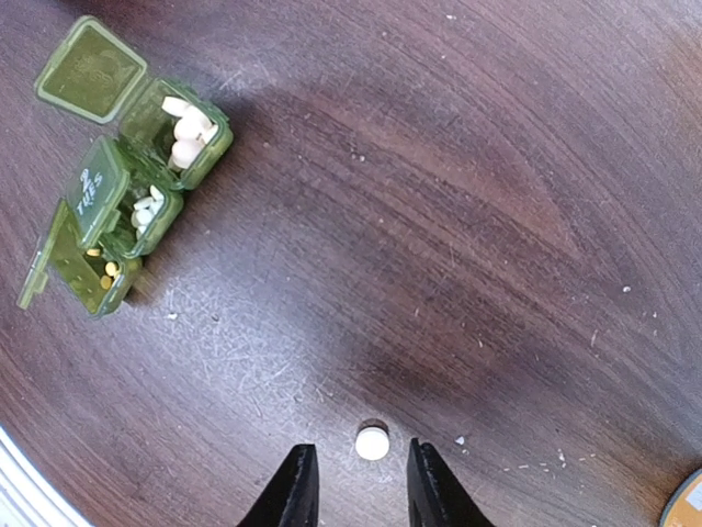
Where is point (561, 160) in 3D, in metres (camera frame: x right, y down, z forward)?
(0.078, -0.038, 0.124)

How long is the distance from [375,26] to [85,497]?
27.3 centimetres

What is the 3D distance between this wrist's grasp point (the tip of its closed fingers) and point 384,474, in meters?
0.050

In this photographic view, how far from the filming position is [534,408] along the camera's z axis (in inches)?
5.01

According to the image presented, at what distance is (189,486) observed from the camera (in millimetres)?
135

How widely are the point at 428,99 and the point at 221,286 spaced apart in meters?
0.102

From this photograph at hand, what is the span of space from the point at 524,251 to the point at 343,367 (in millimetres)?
78

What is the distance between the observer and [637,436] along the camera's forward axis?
0.410ft

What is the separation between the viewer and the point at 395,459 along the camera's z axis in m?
0.130

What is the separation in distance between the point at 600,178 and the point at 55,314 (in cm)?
24.7

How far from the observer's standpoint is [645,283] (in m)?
0.124

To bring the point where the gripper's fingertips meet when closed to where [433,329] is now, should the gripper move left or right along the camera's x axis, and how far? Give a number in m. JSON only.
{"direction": "right", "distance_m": 0.026}

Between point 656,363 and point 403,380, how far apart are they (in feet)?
0.384

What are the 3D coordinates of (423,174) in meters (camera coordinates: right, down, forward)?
(0.024, -0.030, 0.127)

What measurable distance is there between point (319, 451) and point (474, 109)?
0.467 feet

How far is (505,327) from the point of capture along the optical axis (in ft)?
0.417

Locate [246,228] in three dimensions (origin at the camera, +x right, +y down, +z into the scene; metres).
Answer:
(-0.040, -0.012, 0.130)

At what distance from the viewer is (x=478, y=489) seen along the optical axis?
12.9 centimetres

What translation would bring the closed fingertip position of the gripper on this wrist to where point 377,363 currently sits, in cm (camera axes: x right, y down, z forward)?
(0.6, -1.8, 3.7)

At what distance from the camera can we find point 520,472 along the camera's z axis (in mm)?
128

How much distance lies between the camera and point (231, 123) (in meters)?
0.129

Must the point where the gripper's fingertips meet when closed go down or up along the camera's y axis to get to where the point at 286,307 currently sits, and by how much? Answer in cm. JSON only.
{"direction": "up", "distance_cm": 3.8}
